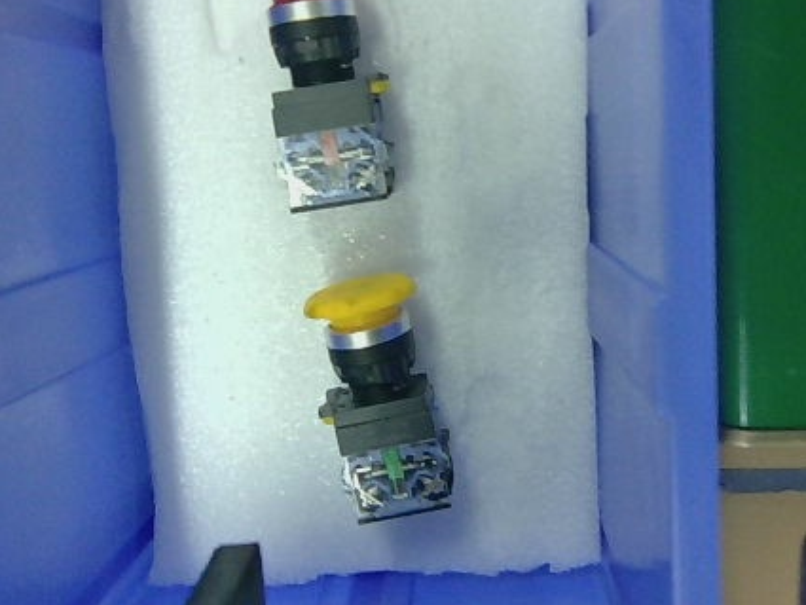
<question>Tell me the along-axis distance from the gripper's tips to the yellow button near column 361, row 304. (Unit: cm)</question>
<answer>13.5 cm</answer>
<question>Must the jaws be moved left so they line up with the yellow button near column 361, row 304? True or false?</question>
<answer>true</answer>
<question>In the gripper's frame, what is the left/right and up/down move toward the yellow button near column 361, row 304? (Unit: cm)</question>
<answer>left: 4.5 cm, up: 2.3 cm</answer>
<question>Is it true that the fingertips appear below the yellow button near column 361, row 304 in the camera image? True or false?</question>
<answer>true</answer>
